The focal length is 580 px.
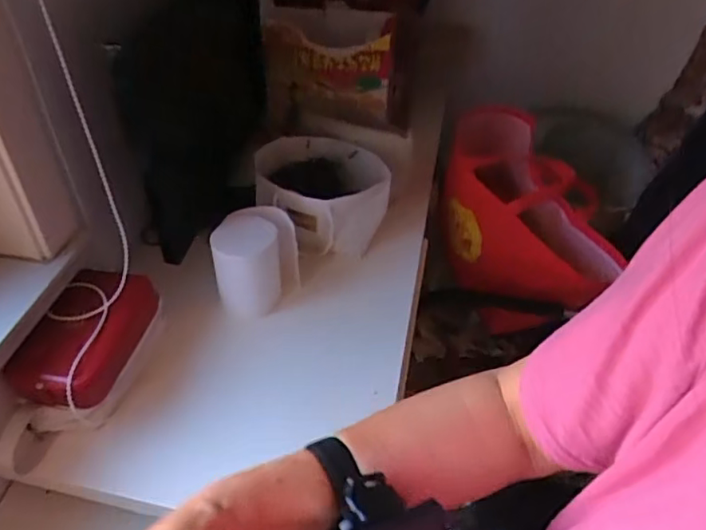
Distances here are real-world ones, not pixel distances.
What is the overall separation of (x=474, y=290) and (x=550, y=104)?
1.577ft

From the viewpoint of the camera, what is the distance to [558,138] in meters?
1.348

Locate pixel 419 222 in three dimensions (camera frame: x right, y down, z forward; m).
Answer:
(0.115, -0.075, 1.028)

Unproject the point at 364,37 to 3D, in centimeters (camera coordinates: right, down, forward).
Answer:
(2.2, -44.3, 113.3)

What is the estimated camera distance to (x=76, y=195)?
0.789 metres

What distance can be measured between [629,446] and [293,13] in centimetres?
89.8

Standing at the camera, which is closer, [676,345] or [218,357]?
[676,345]

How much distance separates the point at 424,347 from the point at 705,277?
39.58 inches

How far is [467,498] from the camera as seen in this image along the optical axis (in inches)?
15.34

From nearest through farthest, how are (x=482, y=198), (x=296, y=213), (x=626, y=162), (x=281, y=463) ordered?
(x=281, y=463), (x=296, y=213), (x=482, y=198), (x=626, y=162)

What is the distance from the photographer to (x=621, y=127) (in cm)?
137.3

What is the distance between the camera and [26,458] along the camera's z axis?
0.658 meters

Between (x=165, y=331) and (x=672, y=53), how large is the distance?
4.016 feet

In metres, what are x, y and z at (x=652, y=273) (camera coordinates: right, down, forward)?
(0.142, 0.004, 0.289)

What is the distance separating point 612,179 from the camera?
1.378 meters

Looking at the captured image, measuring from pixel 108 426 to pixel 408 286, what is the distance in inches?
20.78

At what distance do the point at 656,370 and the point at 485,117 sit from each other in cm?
78.9

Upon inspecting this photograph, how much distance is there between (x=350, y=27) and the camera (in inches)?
42.23

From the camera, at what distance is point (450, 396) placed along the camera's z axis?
15.59 inches

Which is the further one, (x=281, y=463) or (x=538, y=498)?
(x=538, y=498)

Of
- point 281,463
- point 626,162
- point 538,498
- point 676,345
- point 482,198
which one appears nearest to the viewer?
point 676,345

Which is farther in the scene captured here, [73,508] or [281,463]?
[73,508]

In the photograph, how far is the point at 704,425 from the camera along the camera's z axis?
0.267m
